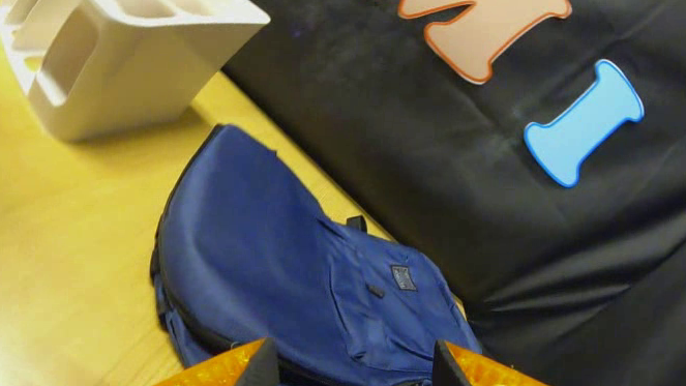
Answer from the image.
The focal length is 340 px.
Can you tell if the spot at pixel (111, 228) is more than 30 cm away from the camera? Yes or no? no
